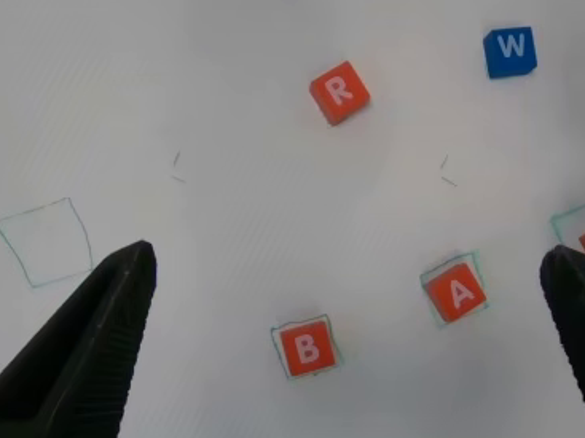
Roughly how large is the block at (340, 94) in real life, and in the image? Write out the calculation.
Actual size ≈ 3.1 cm
Opposite edges: (327, 73), (353, 113)
Apparent size = √((353 − 327)² + (113 − 73)²) = 48 px
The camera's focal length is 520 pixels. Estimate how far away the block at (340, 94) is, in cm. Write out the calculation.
Depth = focal length × actual size ÷ apparent size = 520 × 3.1 ÷ 48 = 33.6 cm
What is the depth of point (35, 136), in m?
0.332
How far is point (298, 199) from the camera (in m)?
0.348
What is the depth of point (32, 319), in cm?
32.8
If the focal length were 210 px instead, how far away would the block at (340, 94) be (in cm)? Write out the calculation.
Depth = focal length × actual size ÷ apparent size = 210 × 3.1 ÷ 48 = 13.6 cm
